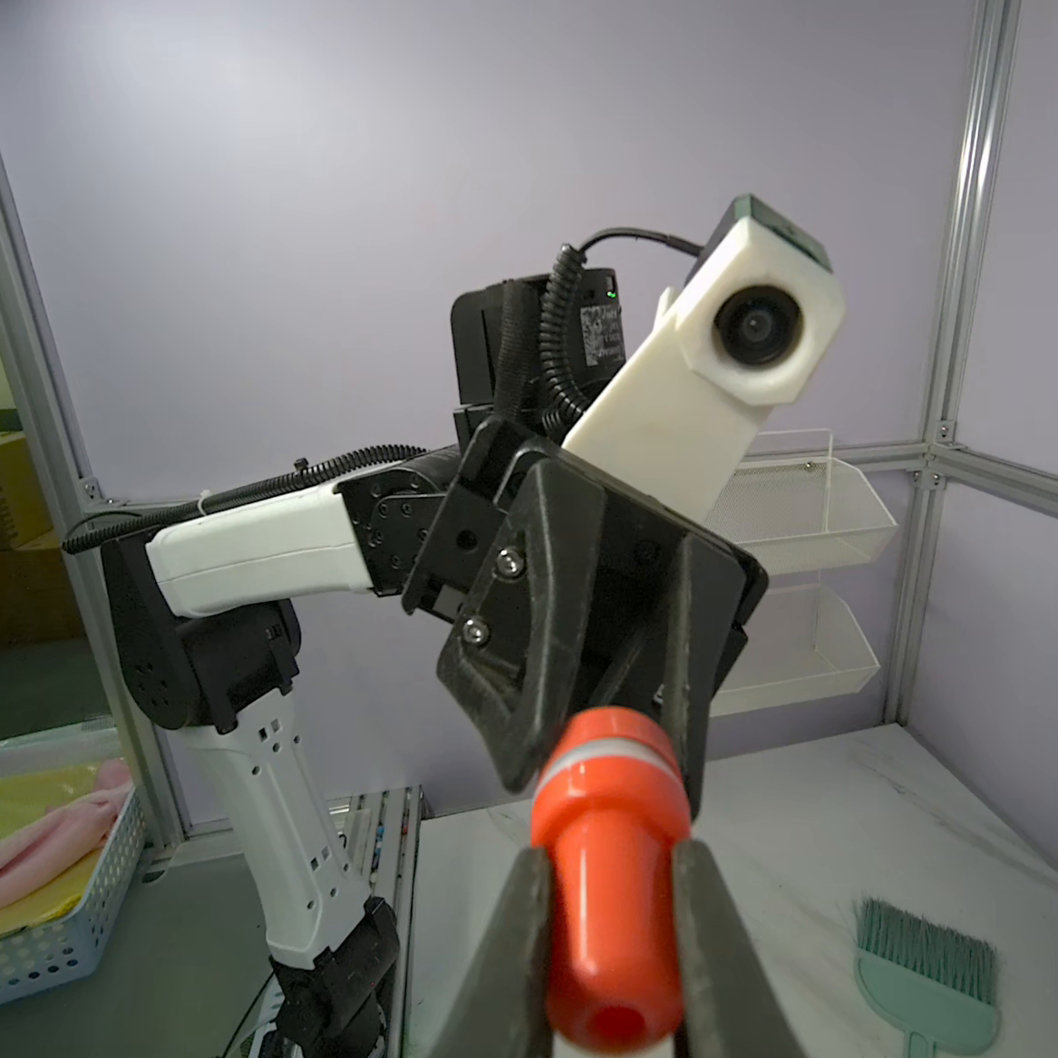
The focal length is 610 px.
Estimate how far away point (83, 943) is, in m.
0.590
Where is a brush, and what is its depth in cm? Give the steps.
Location: (922, 968)
Opposite edges: (861, 992), (996, 992)
Size in the image = 996 - 861 = 135 px
Real size ~ 12.2 cm
Distance from the camera = focal length * real size / size in the image = 610 * 12.2 / 135 = 55.1 cm
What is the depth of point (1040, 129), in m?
0.652
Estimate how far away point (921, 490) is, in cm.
84.8
